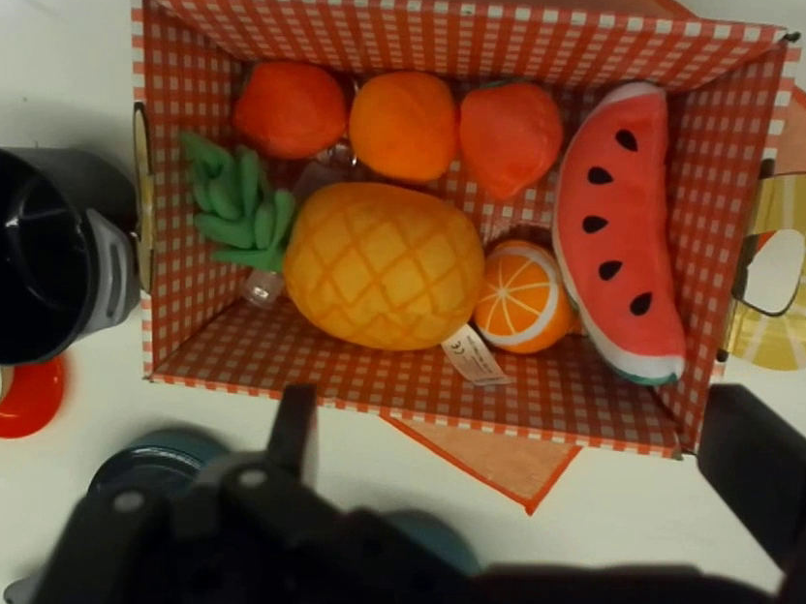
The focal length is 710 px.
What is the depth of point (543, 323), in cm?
35.0
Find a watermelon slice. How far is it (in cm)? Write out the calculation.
Location: (621, 231)
Edge pixels: (604, 97), (626, 378)
Size in pixels = sqrt((626 - 604)^2 + (378 - 97)^2) = 282 px
True size ≈ 13.1 cm
Distance from the camera = focal length * true size / size in pixels = 710 * 13.1 / 282 = 33.0 cm
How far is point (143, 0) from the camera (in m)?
0.301
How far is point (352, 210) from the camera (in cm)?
33.1
